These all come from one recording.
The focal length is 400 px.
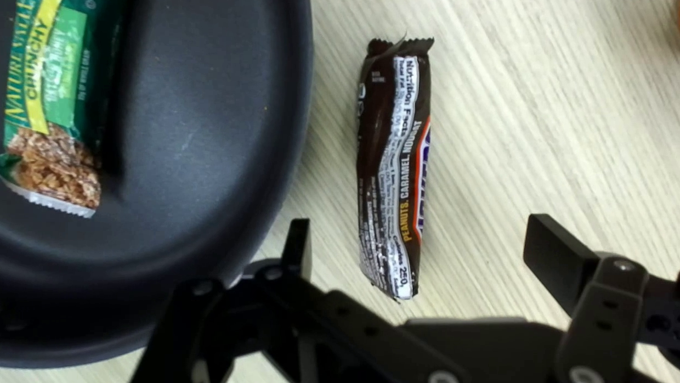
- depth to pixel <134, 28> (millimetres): 200
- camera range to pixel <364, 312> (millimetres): 90
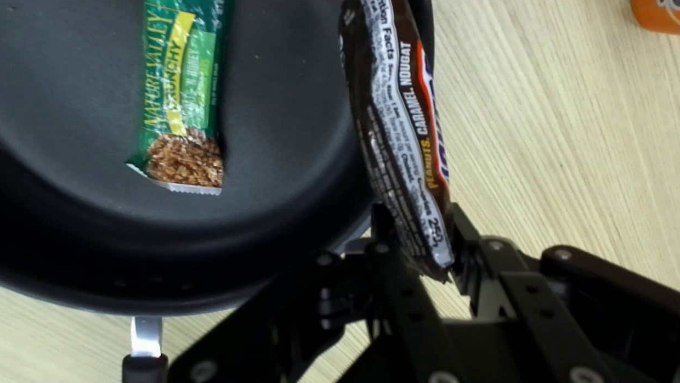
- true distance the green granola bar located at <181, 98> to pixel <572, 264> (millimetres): 199
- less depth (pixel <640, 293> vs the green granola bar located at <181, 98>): pixel <640, 293>
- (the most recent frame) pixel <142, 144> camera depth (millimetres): 233
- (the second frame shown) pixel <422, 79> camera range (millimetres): 135
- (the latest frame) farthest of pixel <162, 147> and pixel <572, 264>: pixel <162, 147>
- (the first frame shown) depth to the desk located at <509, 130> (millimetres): 198
